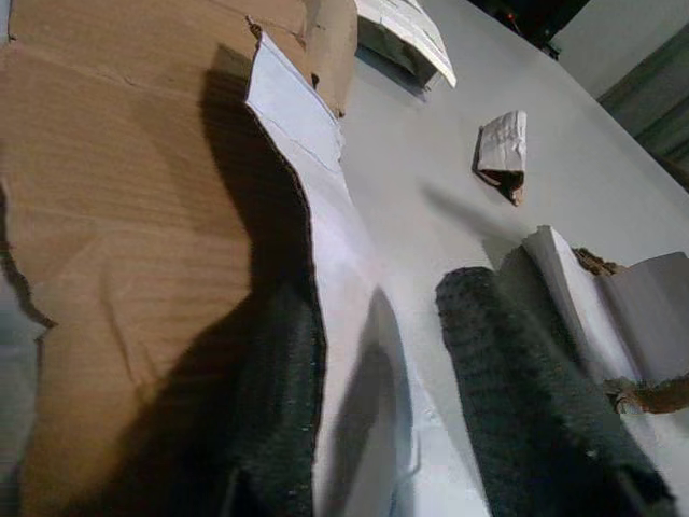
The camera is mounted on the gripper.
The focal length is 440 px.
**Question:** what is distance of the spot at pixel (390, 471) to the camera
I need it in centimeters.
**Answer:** 9.0 cm.

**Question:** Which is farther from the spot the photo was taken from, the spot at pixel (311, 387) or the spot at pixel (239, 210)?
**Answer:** The spot at pixel (239, 210).

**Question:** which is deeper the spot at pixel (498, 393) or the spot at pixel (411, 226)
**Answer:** The spot at pixel (411, 226).

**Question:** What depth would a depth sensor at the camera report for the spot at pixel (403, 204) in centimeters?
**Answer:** 18.3 cm.

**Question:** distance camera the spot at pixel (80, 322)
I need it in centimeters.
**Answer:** 7.6 cm.

